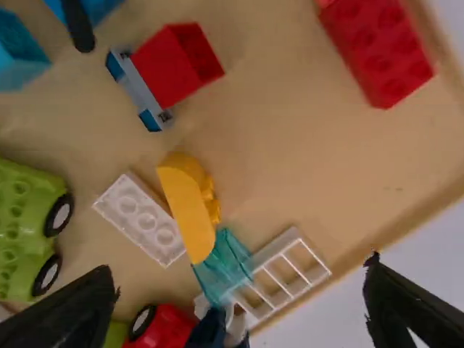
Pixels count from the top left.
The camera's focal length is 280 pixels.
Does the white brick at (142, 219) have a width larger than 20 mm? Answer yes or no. Yes
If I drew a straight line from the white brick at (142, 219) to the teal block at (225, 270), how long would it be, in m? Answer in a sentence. Taking depth into account, the white brick at (142, 219) and the teal block at (225, 270) are 0.064 m apart.
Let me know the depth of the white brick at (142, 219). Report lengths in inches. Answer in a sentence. In this image, the depth of the white brick at (142, 219) is roughly 7.2 in.
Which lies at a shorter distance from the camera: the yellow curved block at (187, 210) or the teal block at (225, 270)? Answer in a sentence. Of the yellow curved block at (187, 210) and the teal block at (225, 270), the one in front from the camera's view is the yellow curved block.
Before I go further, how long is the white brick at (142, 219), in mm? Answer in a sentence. In the real world, the longest dimension of the white brick at (142, 219) is about 64 mm.
